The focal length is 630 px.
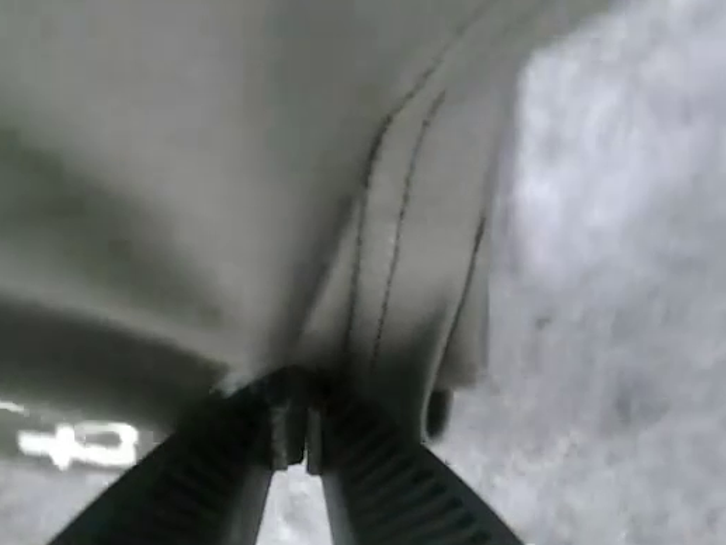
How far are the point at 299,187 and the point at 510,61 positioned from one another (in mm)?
40

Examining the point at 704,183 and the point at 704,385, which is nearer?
the point at 704,183

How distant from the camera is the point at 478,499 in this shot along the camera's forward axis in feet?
0.310

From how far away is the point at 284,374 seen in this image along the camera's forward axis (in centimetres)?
12.5

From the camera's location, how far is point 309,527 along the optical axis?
153mm

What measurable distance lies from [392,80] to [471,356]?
5.3 centimetres

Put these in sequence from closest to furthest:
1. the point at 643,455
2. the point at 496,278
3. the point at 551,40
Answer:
1. the point at 551,40
2. the point at 496,278
3. the point at 643,455

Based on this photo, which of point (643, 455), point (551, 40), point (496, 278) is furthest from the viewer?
point (643, 455)

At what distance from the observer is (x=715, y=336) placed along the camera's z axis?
11.8 cm

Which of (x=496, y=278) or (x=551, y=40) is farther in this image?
(x=496, y=278)

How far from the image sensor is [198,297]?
12.2cm

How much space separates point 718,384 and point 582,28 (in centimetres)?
7.5

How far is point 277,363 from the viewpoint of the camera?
4.92 inches

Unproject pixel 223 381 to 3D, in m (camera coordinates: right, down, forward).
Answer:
(-0.028, 0.022, 0.127)

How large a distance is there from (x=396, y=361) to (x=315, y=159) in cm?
4.1

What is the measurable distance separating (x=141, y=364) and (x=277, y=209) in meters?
0.045

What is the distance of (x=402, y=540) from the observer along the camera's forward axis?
88 mm

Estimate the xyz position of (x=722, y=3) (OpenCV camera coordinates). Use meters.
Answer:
(0.050, -0.037, 0.090)

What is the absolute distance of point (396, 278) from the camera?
0.371 feet

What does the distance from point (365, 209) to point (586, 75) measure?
0.040m

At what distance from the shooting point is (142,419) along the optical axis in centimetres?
13.1

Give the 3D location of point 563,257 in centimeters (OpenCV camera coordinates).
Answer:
(3.5, -0.3, 11.2)

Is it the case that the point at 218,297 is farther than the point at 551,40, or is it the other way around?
the point at 218,297
